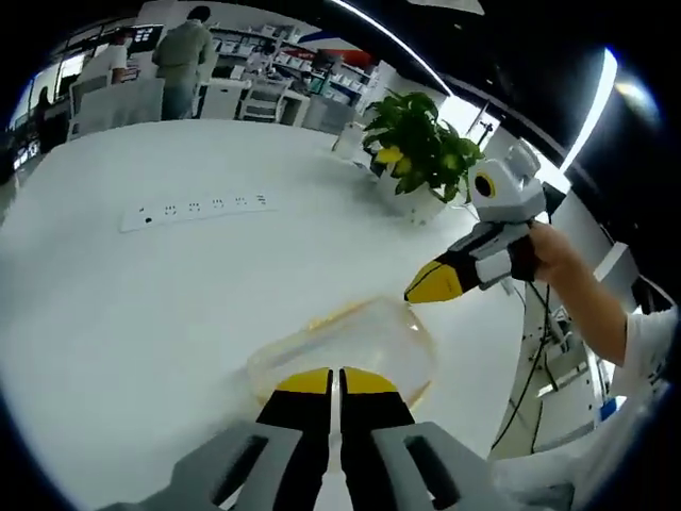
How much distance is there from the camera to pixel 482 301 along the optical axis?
480mm

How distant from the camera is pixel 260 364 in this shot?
202 mm

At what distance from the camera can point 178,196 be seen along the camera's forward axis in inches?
11.98

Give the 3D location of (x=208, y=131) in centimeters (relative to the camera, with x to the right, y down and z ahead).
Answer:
(-40.6, -41.6, 53.6)

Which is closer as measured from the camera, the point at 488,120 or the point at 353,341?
the point at 353,341

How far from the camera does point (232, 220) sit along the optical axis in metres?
0.322

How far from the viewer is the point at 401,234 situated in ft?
1.699

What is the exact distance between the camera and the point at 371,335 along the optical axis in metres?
0.285

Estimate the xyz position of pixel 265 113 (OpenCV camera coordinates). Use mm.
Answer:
(-886, -1868, 2256)

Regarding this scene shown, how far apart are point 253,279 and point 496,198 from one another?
286 mm

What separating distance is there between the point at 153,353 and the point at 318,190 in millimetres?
457

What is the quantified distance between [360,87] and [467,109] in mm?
2930

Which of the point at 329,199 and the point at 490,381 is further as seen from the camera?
the point at 329,199

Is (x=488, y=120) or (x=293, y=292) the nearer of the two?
(x=293, y=292)

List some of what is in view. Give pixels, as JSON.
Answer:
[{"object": "clear container", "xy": [351, 346]}]

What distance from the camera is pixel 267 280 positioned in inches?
10.91

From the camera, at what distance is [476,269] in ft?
0.520

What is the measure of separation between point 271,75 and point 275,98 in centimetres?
201.7
